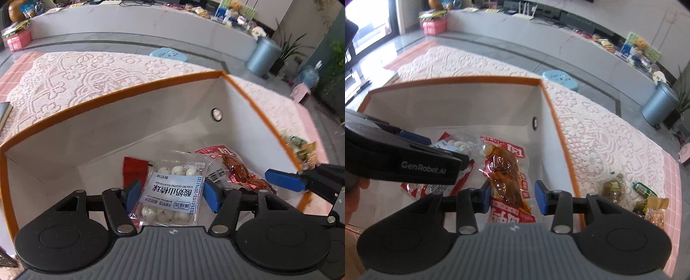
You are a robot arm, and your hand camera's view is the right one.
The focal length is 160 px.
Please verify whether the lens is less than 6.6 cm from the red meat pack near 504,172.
No.
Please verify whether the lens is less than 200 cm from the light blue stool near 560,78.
Yes.
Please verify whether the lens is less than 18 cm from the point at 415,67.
No.
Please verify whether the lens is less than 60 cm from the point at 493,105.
Yes.
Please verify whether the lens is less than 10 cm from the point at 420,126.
No.
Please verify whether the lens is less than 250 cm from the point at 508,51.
Yes.
